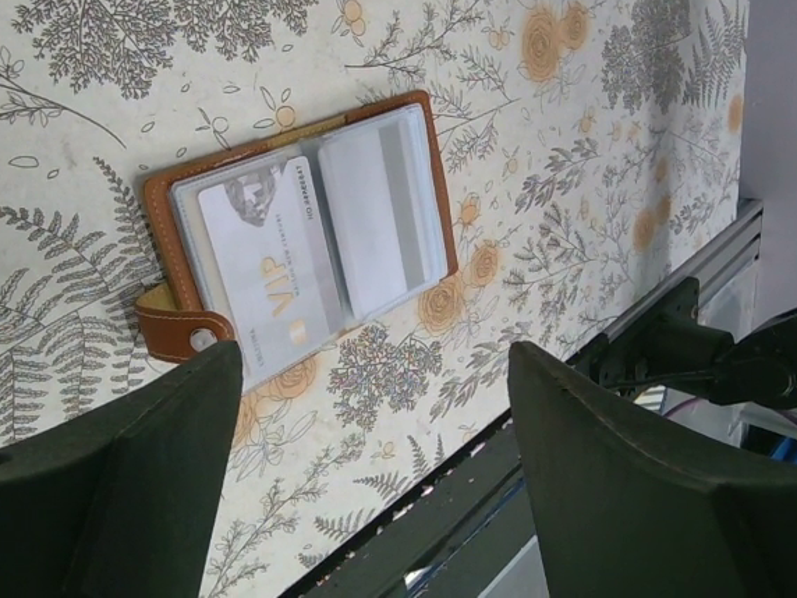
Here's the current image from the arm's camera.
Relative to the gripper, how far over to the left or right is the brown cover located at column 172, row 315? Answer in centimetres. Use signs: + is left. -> 7.5
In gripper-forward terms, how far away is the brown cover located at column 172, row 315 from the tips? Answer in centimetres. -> 4.5
